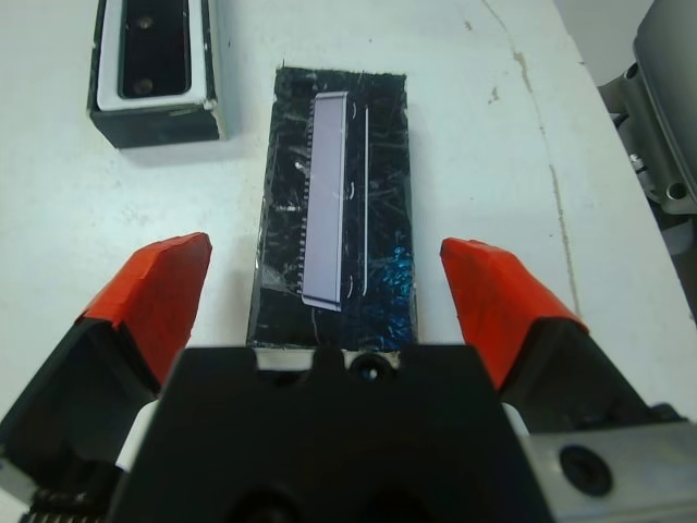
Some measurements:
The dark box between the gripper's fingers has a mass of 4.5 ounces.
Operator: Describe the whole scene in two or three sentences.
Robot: A gripper with two brightly tipped fingers is positioned over a worn, dark rectangular box with a pale strip printed on its top. The box rests on a scuffed white surface with a long crack-like line on the right. Another box with a pale border and a dark centre sits at the upper left, and part of a grey metallic device shows at the right edge.
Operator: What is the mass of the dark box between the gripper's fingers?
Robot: The dark box has a mass of 4.5 ounces.
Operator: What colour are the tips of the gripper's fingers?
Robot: Orange-red
Operator: Check if the spot at (115, 179) is closer to camera than the spot at (480, 118).
Robot: Yes.
Operator: Is the spot at (680, 195) further back in the scene than the spot at (224, 355)?
Robot: Yes.
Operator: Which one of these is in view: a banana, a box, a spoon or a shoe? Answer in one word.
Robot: Box
Operator: What's the depth to the spot located at (332, 207)? Measure in centimetres.
Robot: 11.3 cm.
Operator: Which of these is closer to the viewer: the spot at (52, 426) or the spot at (530, 234)?
Robot: The spot at (52, 426).
